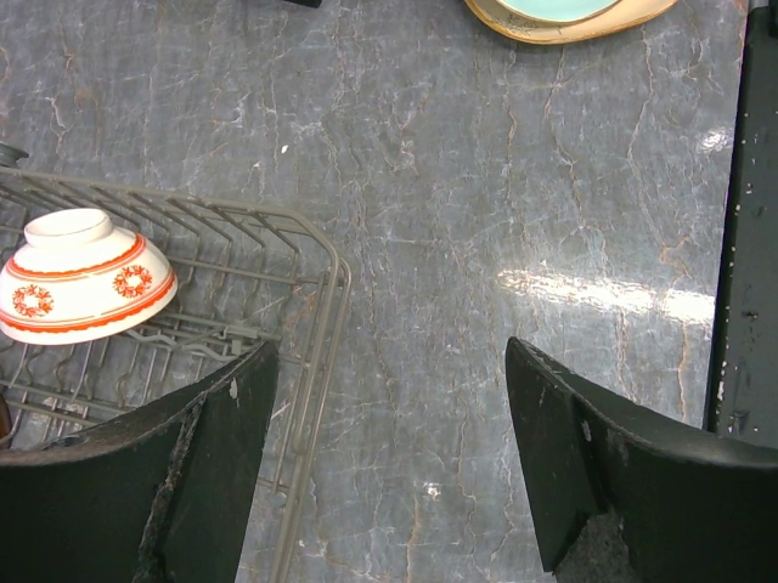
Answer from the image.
Laying a cloth over one half of the frame, left or right, which half leaves the part of the dish rack at pixel (263, 276) uncovered?
=> right
If a printed copy of the photo were rotated by 180 degrees twice, where would the dish rack at pixel (263, 276) be, left or right?
=> left
